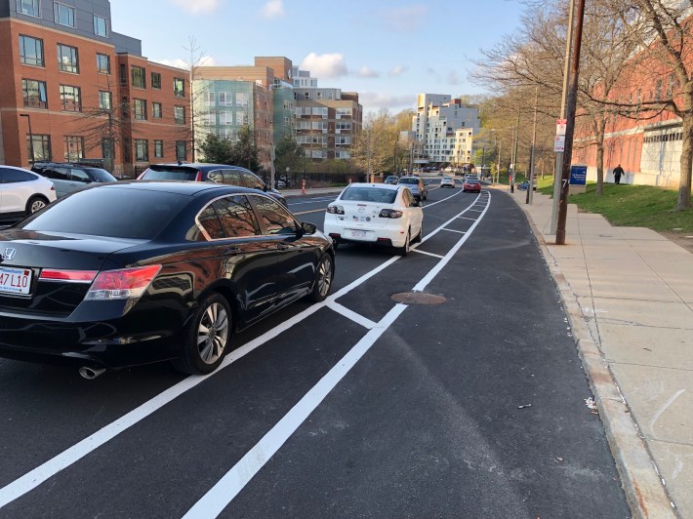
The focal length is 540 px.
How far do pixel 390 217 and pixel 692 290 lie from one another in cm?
546

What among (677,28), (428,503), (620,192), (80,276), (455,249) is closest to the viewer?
(428,503)

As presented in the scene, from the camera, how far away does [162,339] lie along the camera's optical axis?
4141mm

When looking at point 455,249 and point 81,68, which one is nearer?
point 455,249

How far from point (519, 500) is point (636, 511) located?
64cm

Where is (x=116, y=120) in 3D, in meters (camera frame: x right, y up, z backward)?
(-17.65, 10.68, -41.47)

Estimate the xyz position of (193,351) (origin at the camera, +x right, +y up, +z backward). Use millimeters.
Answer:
(-1262, -762, -4461)

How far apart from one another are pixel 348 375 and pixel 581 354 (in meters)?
2.56

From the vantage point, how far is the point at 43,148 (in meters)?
41.8

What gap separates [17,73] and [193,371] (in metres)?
43.8

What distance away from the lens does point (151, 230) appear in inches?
176

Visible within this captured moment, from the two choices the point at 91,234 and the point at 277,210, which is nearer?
the point at 91,234

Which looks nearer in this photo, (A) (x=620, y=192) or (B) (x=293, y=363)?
(B) (x=293, y=363)

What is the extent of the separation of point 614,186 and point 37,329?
143ft

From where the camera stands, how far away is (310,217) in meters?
18.8

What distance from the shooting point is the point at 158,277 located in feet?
13.4

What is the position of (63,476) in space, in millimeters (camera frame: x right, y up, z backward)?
(-1670, -1283, -3191)

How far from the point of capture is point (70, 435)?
365 centimetres

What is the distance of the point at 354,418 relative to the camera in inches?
162

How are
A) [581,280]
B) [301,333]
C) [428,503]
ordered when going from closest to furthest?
[428,503] → [301,333] → [581,280]

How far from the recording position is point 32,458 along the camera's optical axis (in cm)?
337

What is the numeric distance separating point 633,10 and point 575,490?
62.2 ft

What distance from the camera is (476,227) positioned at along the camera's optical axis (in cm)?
1942
